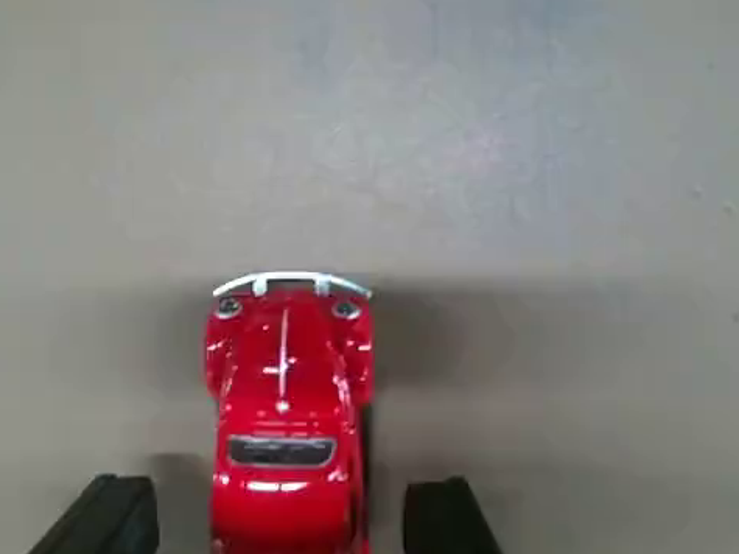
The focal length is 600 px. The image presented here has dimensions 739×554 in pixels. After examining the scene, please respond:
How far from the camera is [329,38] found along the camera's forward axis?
0.169 m

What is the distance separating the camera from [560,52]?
16.9cm

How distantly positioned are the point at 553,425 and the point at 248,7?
0.147m

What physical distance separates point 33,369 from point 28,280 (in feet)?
0.089

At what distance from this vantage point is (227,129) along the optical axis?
171mm

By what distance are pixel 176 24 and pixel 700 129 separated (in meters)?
0.147

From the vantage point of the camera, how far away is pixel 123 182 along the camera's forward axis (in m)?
0.172

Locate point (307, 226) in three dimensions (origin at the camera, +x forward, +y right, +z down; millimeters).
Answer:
(172, -18, -14)

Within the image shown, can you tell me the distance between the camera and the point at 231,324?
151 mm

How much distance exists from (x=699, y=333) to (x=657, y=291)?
0.055 feet

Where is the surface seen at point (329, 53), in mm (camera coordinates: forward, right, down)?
(169, -12, -62)

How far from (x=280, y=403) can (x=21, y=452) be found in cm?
10.0

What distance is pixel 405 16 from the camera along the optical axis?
0.169 meters

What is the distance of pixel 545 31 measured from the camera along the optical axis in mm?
169

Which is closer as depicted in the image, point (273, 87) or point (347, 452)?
point (347, 452)

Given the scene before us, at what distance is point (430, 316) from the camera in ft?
0.568

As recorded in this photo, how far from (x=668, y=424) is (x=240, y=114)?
0.491 feet

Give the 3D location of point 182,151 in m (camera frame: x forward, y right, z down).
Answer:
(0.171, -0.054, -0.036)

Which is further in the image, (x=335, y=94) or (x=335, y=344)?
(x=335, y=94)

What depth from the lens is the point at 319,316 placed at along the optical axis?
14.8 cm

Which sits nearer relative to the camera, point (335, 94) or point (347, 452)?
point (347, 452)
